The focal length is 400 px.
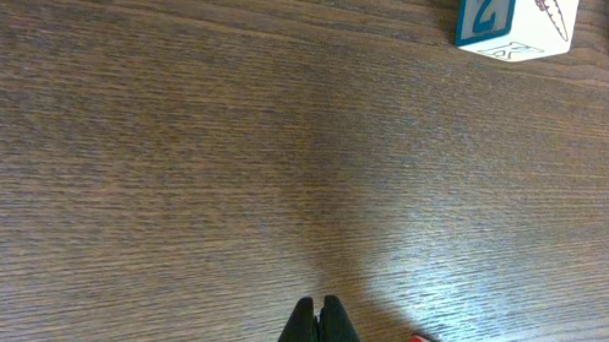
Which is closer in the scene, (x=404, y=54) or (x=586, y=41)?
(x=404, y=54)

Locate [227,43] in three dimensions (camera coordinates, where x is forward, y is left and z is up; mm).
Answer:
(135, 26, 43)

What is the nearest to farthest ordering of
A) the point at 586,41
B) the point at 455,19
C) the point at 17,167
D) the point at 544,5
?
the point at 17,167, the point at 544,5, the point at 455,19, the point at 586,41

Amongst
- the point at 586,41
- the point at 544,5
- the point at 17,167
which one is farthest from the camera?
the point at 586,41

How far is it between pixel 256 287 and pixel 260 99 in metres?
0.07

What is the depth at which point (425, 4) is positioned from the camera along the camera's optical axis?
158 mm

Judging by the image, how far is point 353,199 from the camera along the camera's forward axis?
0.512ft

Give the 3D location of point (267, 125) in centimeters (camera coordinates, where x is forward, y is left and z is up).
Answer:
(14.2, 1.3, 1.6)

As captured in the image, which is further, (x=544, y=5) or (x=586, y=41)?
(x=586, y=41)

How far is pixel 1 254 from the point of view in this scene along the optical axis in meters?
0.12

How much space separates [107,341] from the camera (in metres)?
0.13

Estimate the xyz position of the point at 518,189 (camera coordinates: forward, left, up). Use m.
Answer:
(0.184, -0.102, -0.009)

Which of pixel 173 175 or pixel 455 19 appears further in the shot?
pixel 455 19

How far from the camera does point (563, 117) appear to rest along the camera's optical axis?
0.19 metres

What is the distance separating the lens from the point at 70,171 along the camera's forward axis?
0.12 meters

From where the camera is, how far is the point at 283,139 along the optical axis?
0.14 meters

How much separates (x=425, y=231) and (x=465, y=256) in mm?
26

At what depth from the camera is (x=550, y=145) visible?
7.42 inches

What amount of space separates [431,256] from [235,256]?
0.280ft

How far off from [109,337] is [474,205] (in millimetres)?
153

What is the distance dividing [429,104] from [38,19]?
5.40 inches

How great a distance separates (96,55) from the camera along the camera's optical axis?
12.3cm

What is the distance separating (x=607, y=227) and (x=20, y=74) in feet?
0.89
